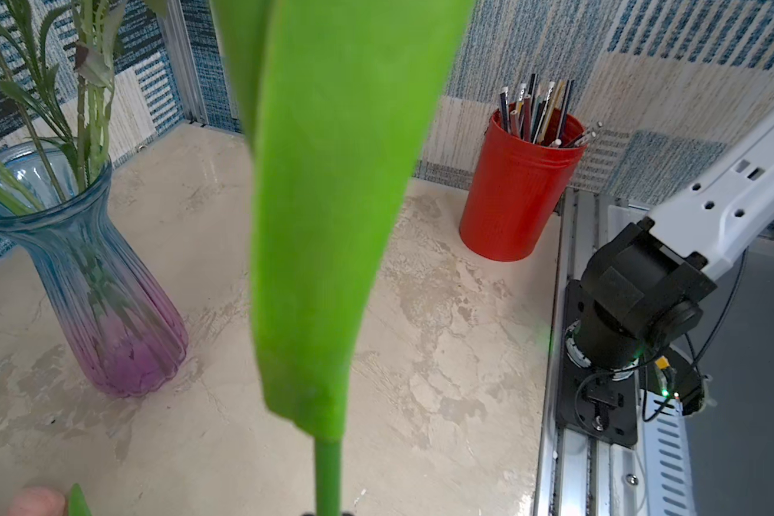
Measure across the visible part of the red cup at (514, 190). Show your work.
True span ≈ 14.8 cm
Edges: (487, 258), (533, 144)
Span in pixels = √((533 - 487)² + (258 - 144)²) = 123 px
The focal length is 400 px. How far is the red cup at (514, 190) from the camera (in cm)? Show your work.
Depth = focal length · true span / span in pixels = 400 · 14.8 / 123 = 48.1 cm
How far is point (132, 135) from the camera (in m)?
0.736
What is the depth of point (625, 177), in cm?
59.8
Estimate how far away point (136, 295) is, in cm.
35.7
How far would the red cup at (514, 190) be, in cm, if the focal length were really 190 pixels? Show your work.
Depth = focal length · true span / span in pixels = 190 · 14.8 / 123 = 22.9 cm
